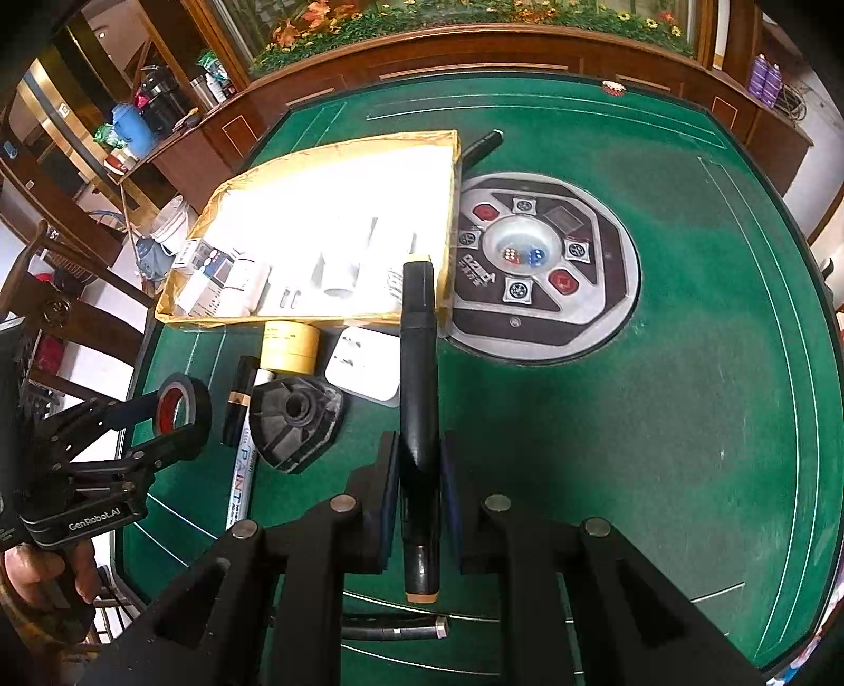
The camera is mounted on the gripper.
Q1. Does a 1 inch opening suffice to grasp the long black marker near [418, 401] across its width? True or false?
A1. true

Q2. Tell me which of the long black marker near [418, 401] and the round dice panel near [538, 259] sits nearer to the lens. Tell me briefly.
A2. That's the long black marker.

